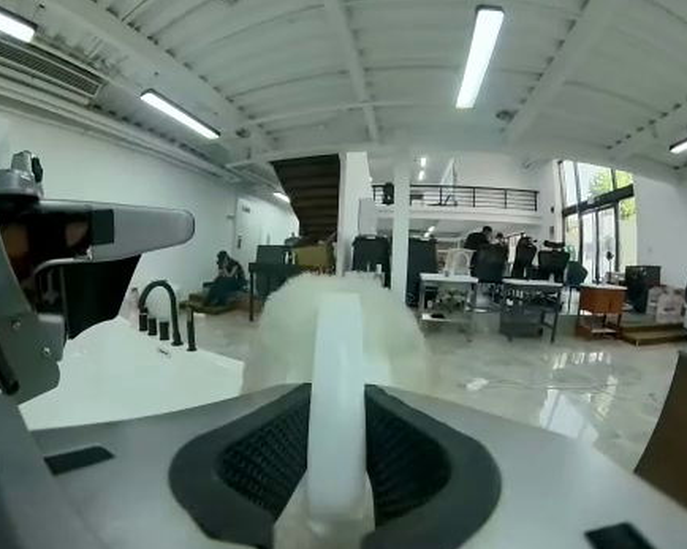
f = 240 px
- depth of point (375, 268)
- Point (375, 268) sits about 3382 millimetres away.
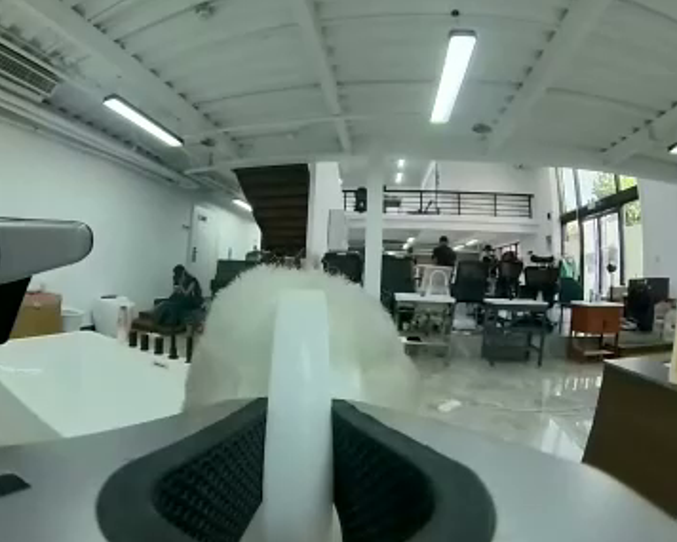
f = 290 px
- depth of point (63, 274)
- Point (63, 274) sits about 2841 millimetres away.
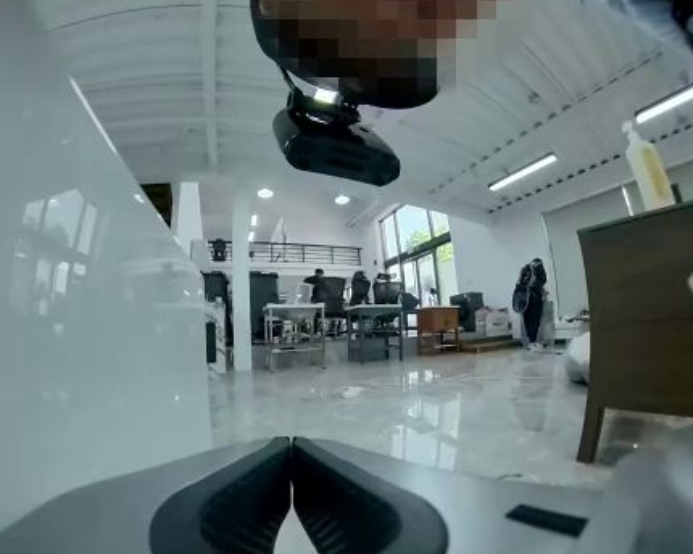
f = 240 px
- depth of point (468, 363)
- Point (468, 363) sits about 2847 millimetres away.
